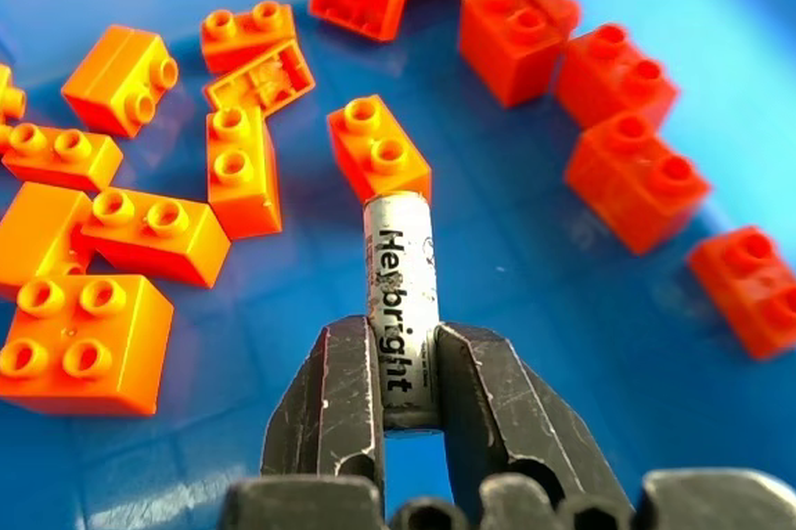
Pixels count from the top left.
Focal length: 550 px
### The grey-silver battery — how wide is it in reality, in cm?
about 1.3 cm

